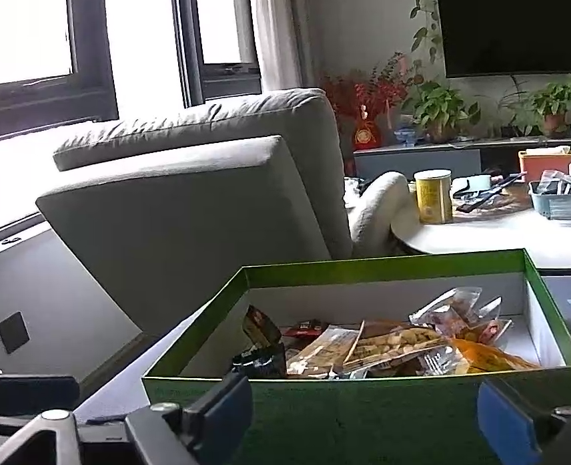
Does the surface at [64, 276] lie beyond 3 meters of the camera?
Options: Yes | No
No
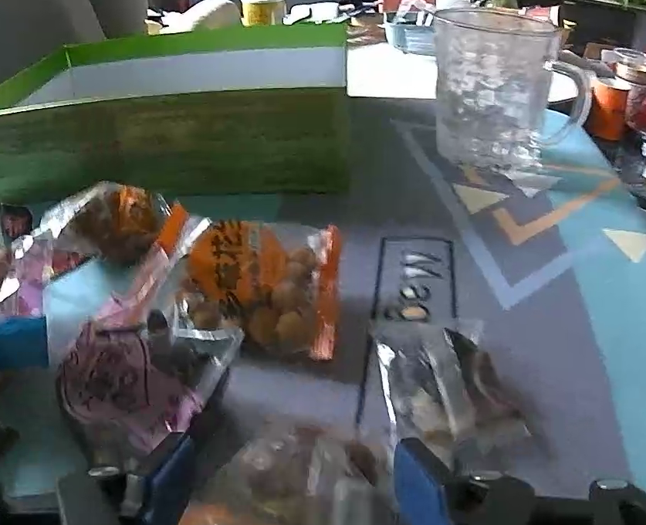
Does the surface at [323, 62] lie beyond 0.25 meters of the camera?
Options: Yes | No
Yes
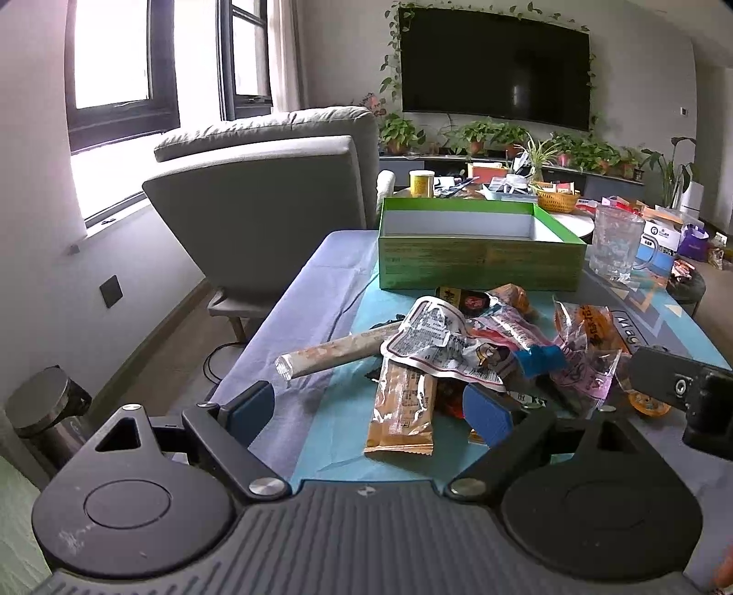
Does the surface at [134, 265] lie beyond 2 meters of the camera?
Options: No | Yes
No
